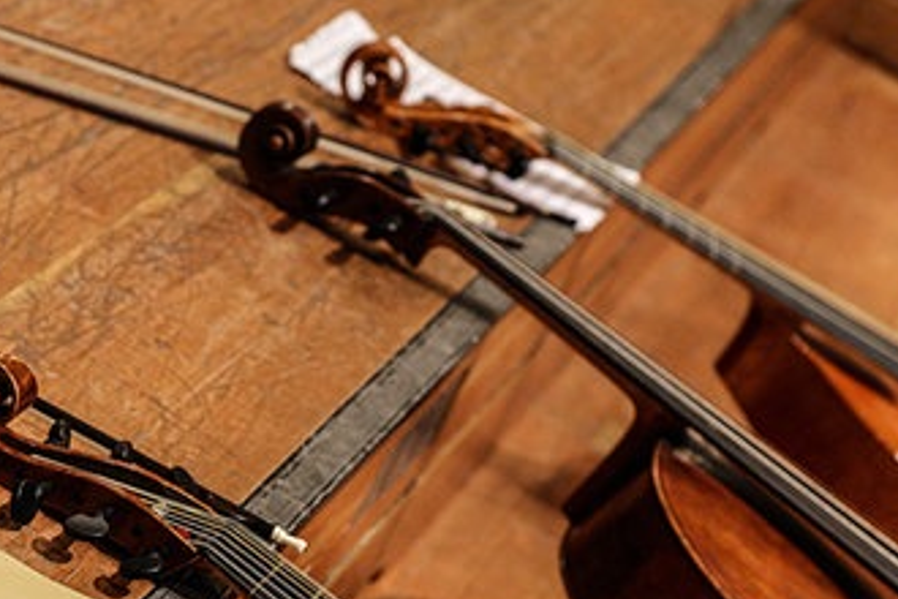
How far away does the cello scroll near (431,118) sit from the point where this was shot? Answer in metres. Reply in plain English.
About 2.15 m from the camera.
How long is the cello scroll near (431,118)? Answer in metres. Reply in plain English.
Somewhere around 0.18 m.
